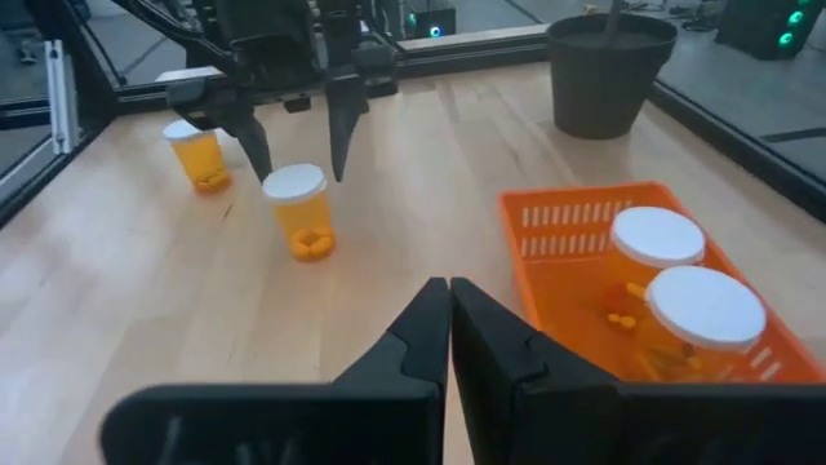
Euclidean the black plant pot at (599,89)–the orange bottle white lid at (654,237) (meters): 0.23
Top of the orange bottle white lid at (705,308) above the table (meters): 0.06
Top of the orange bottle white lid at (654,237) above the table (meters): 0.06
